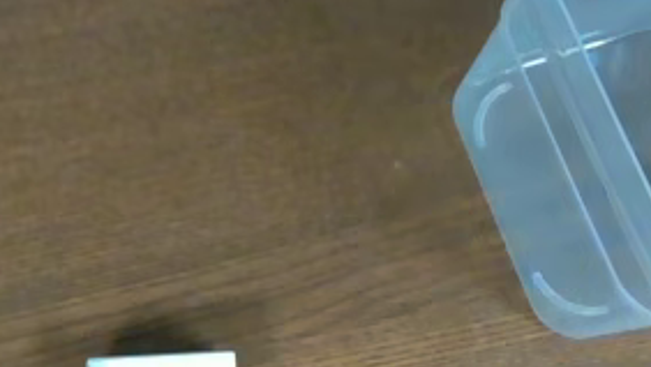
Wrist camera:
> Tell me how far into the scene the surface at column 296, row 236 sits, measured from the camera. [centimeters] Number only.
29.4
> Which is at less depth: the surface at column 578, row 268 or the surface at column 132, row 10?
surface at column 578, row 268
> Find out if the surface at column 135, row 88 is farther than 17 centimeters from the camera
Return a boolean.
True
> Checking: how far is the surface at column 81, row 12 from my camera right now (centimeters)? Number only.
31.3
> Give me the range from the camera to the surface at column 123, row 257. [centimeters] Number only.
28.0
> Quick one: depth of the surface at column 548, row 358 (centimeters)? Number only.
29.4
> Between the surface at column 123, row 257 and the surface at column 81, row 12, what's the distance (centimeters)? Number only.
10.9
